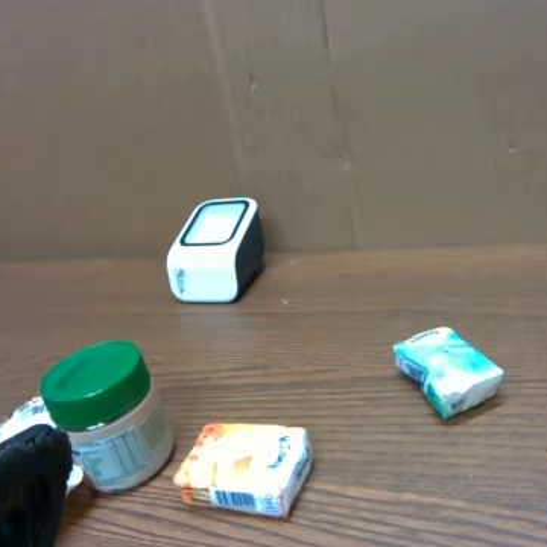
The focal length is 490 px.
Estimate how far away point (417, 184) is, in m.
0.602
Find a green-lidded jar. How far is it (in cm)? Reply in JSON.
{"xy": [99, 394], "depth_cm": 30.4}
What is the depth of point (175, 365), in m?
0.472
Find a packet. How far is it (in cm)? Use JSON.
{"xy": [456, 374], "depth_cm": 34.6}
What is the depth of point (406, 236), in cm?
63.6
